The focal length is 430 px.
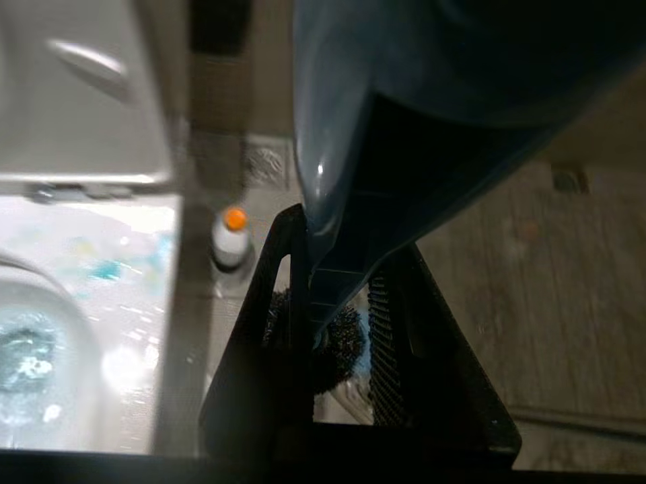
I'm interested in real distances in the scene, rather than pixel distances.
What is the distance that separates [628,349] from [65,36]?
114.6 centimetres

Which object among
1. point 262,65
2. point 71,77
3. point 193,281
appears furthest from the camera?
point 193,281

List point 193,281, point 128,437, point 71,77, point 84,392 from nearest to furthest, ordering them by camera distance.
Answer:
1. point 71,77
2. point 128,437
3. point 84,392
4. point 193,281

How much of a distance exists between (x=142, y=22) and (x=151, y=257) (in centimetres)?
23.4

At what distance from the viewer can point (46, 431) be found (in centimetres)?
49.9

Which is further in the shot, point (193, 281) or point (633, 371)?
point (633, 371)

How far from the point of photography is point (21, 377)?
532 mm

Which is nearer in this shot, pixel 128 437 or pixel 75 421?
pixel 128 437

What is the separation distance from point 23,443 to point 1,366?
0.102m

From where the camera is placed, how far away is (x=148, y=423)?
15.09 inches

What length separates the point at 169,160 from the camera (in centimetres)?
38.0

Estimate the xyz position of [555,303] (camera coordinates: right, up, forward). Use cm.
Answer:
(49.9, -13.2, 96.4)

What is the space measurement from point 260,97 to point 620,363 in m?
0.935

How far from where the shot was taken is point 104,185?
15.67 inches

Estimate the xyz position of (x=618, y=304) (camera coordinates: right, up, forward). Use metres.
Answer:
(0.655, -0.140, 1.000)

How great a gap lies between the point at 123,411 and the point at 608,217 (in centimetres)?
112.7

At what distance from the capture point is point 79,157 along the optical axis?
0.358m

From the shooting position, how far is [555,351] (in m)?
0.929

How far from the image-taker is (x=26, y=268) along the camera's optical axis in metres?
0.425

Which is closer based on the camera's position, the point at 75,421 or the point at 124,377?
the point at 124,377

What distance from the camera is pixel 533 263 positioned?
980 mm

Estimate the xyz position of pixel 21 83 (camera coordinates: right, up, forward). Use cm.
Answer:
(-20.1, 10.6, 27.2)

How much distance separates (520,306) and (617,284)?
26.4 centimetres
